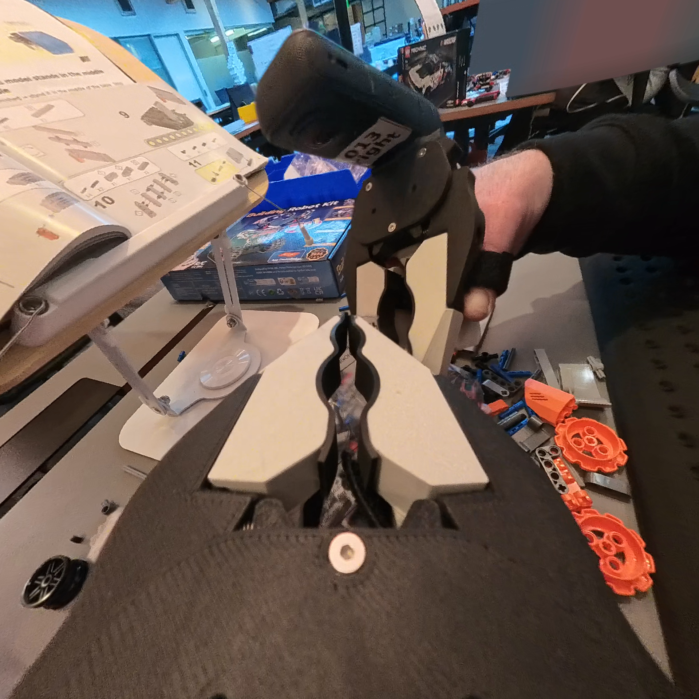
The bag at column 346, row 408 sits 27.7 cm from the camera.
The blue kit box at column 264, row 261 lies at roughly 41.5 cm from the camera.
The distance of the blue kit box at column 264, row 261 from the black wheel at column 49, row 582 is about 37.0 cm.
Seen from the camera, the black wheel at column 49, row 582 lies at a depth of 21.2 cm.
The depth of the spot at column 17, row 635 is 20.9 cm.
